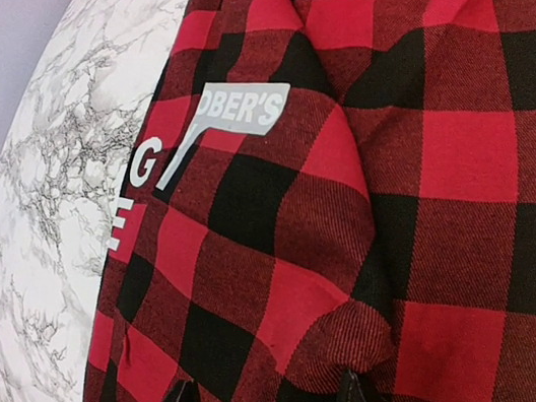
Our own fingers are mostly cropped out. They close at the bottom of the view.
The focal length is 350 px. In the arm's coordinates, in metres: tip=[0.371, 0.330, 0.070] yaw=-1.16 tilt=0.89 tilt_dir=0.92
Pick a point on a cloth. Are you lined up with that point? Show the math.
Cloth: pixel (354, 195)
Where the gripper would land if it went straight down: (300, 381)
Error right in the picture ≈ 0.024 m
Error up in the picture ≈ 0.066 m
Picture right, in the arm's axes = (cos(yaw), sin(yaw)) = (cos(-1.16), sin(-1.16)) = (0.399, -0.917)
Picture up, in the arm's axes = (-sin(yaw), cos(yaw)) = (0.917, 0.399)
Move = error right * picture right + error up * picture up = 0.024 * (0.399, -0.917) + 0.066 * (0.917, 0.399) = (0.070, 0.004) m
Goal = tip + move = (0.371, 0.330) + (0.070, 0.004) = (0.441, 0.334) m
Distance to move = sqrt(0.070^2 + 0.004^2) = 0.070 m
Lined up (within 0.02 m)? 0.070 >= 0.02, so no
